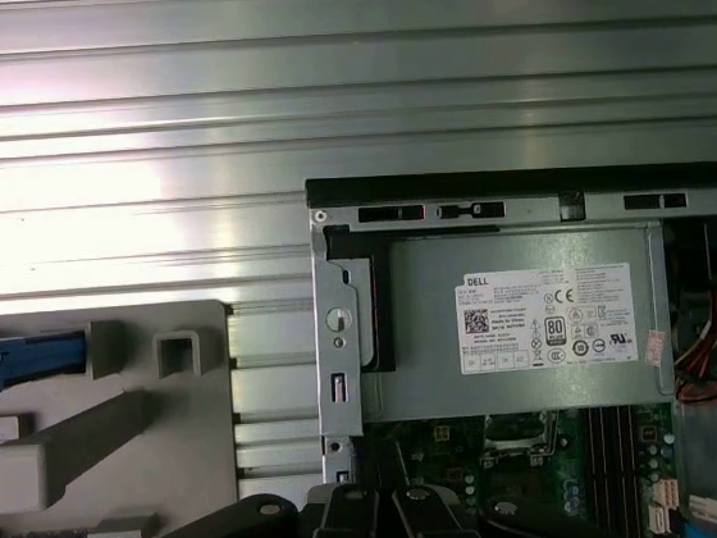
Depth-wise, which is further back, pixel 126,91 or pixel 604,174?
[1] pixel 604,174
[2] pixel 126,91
[2]

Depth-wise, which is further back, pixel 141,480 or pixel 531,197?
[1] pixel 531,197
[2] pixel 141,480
[2]

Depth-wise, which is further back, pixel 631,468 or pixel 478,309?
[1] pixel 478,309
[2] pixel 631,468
[2]

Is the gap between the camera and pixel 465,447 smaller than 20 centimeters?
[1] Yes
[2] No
[2]

